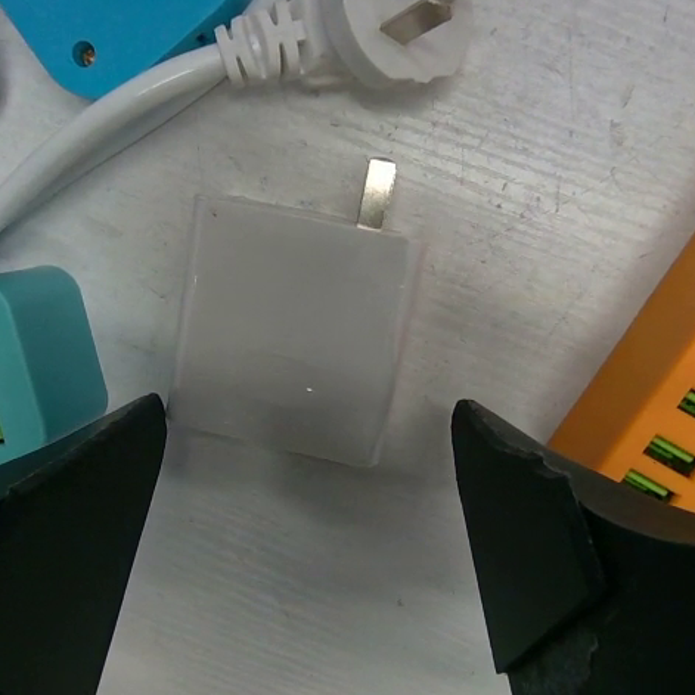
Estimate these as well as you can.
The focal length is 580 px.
**Would turning the camera to the right make the orange power strip drift toward the edge of the frame?
Options: yes | no**
no

**Of the orange power strip or the white charger block @ (295, 310), which one would someone be wrong to call the one on the right in this photo?
Options: the white charger block | the orange power strip**
the white charger block

**Suppose you tipped the photo onto its side so its top edge faced right. Which of the orange power strip or the white charger block @ (295, 310) would sit nearer the right edge?
Options: the white charger block | the orange power strip**
the white charger block

